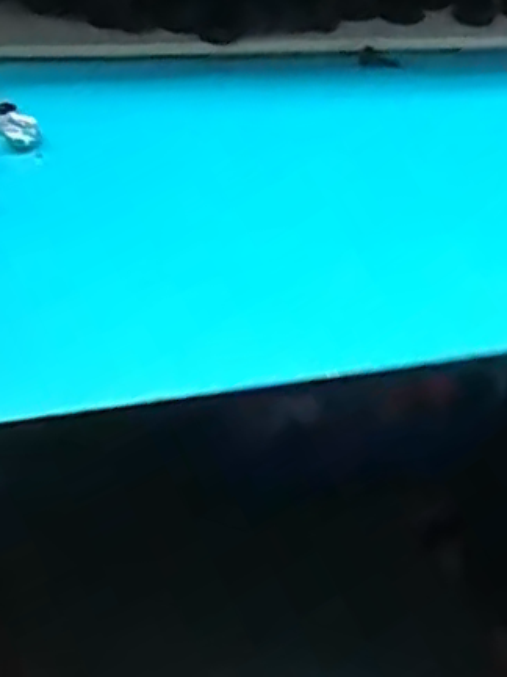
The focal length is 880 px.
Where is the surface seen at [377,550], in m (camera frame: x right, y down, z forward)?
(0.160, 0.264, 1.150)

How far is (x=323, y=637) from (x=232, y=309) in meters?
0.573

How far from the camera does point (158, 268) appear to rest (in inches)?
28.87

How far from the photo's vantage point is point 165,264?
732mm

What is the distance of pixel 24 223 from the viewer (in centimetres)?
64.7

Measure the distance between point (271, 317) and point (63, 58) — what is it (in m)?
0.278

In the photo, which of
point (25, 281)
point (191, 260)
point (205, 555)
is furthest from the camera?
point (205, 555)

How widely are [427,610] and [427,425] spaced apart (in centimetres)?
23.3

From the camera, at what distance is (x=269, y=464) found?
1.115 m

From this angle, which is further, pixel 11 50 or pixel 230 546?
pixel 230 546

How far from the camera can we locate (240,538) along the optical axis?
1.137 m

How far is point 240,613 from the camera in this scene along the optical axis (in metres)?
1.156

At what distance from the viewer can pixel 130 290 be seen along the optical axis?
2.353 feet

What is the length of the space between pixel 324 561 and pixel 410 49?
26.99 inches

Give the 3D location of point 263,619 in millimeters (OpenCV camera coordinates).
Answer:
(16, 345, 1160)

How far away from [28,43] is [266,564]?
2.318 feet

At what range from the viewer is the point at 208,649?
115.6 cm

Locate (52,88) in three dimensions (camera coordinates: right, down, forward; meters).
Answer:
(-0.158, -0.197, 0.685)

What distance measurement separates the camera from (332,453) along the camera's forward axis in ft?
3.656

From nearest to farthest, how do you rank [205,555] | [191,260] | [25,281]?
[25,281]
[191,260]
[205,555]

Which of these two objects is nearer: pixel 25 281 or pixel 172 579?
pixel 25 281

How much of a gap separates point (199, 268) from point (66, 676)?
24.30 inches

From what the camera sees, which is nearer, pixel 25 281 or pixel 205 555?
pixel 25 281
